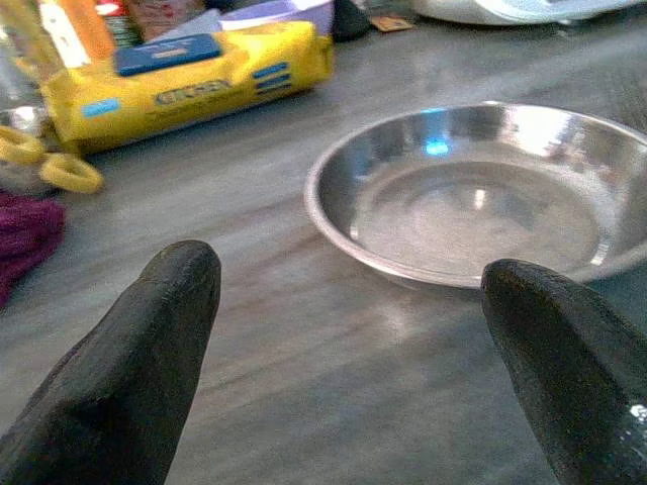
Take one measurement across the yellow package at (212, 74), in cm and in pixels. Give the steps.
Real span ~ 23.7 cm
Endpoints: (52, 118), (331, 42)
Span in the image = sqrt((331 - 52)**2 + (118 - 42)**2) = 289 px
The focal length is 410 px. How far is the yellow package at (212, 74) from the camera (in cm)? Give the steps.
Depth = focal length * real span / span in the image = 410 * 23.7 / 289 = 33.6 cm
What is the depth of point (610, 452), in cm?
6.0
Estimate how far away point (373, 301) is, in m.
0.178
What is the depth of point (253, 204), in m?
0.254
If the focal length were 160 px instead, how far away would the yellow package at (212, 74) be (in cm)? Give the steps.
Depth = focal length * real span / span in the image = 160 * 23.7 / 289 = 13.1 cm
